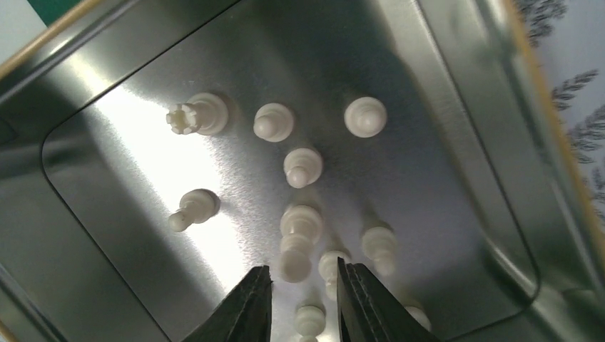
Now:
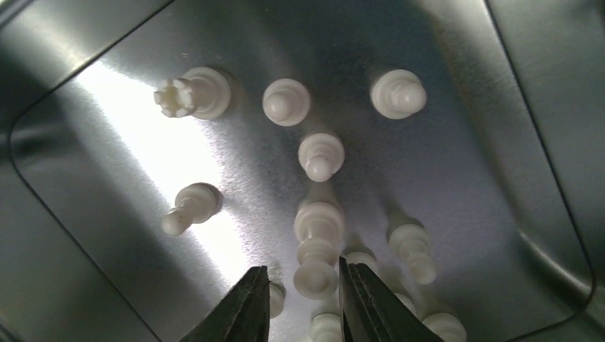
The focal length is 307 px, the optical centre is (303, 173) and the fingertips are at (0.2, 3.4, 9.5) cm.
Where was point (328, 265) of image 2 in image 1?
[305, 257]
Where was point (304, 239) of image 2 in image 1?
[286, 235]
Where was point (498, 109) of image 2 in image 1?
[450, 130]
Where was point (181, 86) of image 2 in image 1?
[188, 110]
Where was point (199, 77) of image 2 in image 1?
[202, 101]
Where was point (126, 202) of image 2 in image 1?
[137, 204]
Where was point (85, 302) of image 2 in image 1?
[96, 292]
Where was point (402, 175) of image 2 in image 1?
[372, 184]
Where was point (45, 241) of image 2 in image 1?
[65, 237]
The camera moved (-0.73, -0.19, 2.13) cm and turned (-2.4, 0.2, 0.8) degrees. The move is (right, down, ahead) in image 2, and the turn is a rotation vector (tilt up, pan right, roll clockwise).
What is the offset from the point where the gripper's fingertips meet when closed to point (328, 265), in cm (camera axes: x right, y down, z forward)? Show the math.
Match in image 1: (305, 257)
Lens distortion: small
With the camera's turn undone = (305, 257) rotated by (2.4, -0.2, -0.8) degrees = (305, 243)
Parallax in x = 305 - 328 = -23 px
Pixels from centre = 305 - 303 = 2 px
Depth = (focal length * move right - pixels from centre * move ahead) / parallax = (307 * (-0.73) - 2 * 2.13) / (-23) = (-224.11 - 4.26) / (-23) = -228.37 / (-23) = 9.9 cm
Right of the camera = (x - centre x) * depth / focal length = (328 - 303) * 9.9 / 307 = 0.8 cm
Down from the camera = (y - centre y) * depth / focal length = (265 - 173) * 9.9 / 307 = 3.0 cm
From the fingertips = (right, down, depth) - fingertips = (0.8, 3.0, 9.9) - (0.2, 3.4, 9.5) = (0.6, -0.4, 0.4) cm
Between the fingers? maybe
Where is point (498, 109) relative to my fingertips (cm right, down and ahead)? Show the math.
Match in image 1: (450, 130)
Lens distortion: small
With the camera's turn undone = (450, 130) rotated by (2.4, -0.2, -0.8) degrees = (449, 115)
Parallax in x = 449 - 498 = -49 px
Pixels from centre = 449 - 303 = 146 px
Depth = (focal length * move right - pixels from centre * move ahead) / parallax = (307 * (-0.73) - 146 * 2.13) / (-49) = (-224.11 - 310.98) / (-49) = -535.09 / (-49) = 10.9 cm
Right of the camera = (x - centre x) * depth / focal length = (498 - 303) * 10.9 / 307 = 6.9 cm
Down from the camera = (y - centre y) * depth / focal length = (109 - 173) * 10.9 / 307 = -2.3 cm
From the fingertips = (right, down, depth) - fingertips = (6.9, -2.3, 10.9) - (0.2, 3.4, 9.5) = (6.7, -5.7, 1.4) cm
Between the fingers? no
